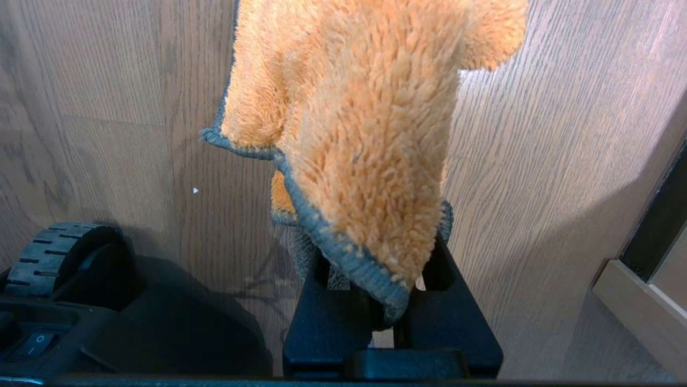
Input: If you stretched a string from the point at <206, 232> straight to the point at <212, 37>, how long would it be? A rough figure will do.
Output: Roughly 25cm
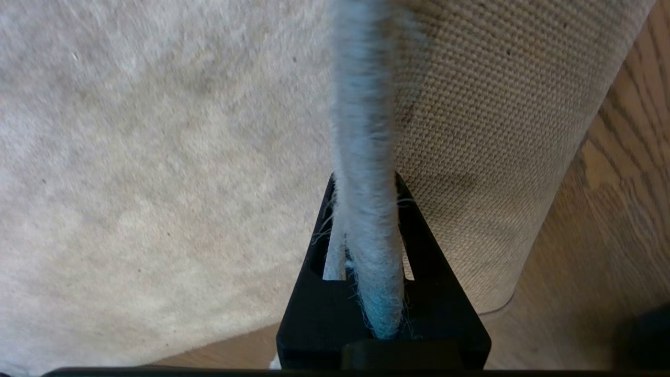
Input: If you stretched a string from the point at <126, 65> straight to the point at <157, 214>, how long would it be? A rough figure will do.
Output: Roughly 18cm
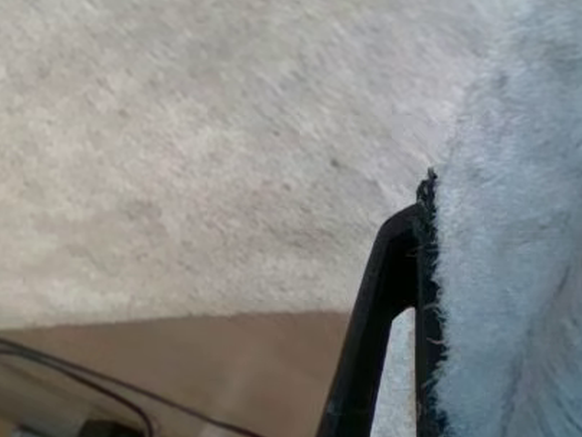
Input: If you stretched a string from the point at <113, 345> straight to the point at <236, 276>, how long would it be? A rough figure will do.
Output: Roughly 32cm
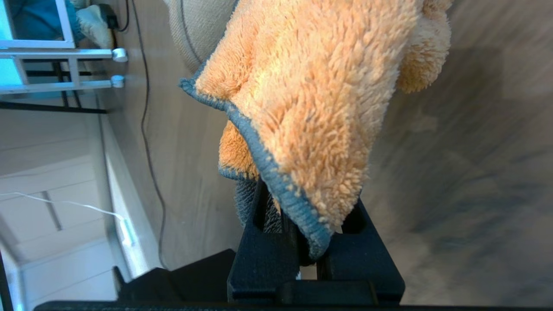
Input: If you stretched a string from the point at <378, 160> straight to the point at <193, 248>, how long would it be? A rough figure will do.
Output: Roughly 69cm
